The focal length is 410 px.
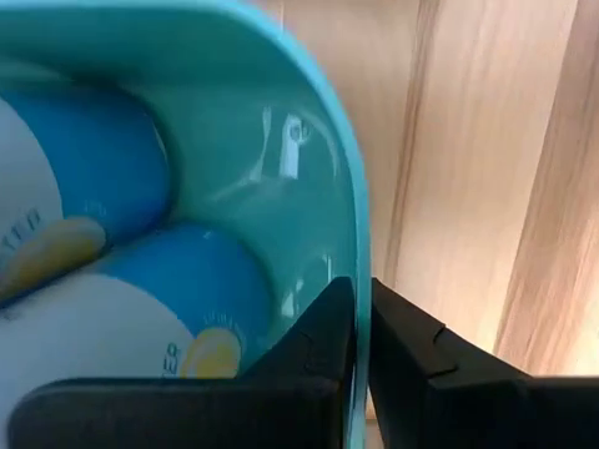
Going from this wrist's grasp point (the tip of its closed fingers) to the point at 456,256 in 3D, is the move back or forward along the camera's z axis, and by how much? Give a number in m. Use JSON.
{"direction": "forward", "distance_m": 0.041}

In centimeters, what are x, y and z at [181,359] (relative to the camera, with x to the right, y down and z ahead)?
(-3.2, 3.7, 11.1)

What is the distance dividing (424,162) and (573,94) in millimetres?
51

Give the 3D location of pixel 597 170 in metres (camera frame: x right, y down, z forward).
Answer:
(0.099, -0.018, 0.128)

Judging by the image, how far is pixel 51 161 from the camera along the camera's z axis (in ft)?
0.366

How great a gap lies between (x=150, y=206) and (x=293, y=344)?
0.097 metres

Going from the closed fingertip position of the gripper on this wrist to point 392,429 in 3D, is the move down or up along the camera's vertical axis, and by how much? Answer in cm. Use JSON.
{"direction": "down", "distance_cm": 1.9}

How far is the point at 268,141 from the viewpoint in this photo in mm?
148

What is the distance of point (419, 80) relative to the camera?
137 millimetres

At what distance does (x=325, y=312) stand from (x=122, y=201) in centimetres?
8.5

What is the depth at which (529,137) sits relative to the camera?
131 mm

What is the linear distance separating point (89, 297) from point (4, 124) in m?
0.048

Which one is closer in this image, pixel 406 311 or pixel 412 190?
pixel 406 311

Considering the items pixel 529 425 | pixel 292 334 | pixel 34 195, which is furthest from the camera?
pixel 34 195

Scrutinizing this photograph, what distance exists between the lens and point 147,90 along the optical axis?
14.9cm

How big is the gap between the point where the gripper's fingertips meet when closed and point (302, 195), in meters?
0.053

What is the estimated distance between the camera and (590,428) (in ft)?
0.111

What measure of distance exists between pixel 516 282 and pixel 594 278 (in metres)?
0.026

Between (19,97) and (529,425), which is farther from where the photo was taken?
(19,97)

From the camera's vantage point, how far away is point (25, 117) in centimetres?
10.9

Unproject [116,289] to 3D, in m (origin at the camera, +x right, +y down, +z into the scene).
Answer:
(-0.049, 0.018, 0.110)

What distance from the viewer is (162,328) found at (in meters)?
0.111

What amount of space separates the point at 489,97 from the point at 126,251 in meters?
0.128

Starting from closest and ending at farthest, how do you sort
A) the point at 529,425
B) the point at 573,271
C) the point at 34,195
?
the point at 529,425, the point at 34,195, the point at 573,271

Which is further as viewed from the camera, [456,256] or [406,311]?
[456,256]

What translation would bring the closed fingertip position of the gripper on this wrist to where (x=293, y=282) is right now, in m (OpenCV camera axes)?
(-0.018, 0.002, 0.048)

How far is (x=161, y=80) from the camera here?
0.143 metres
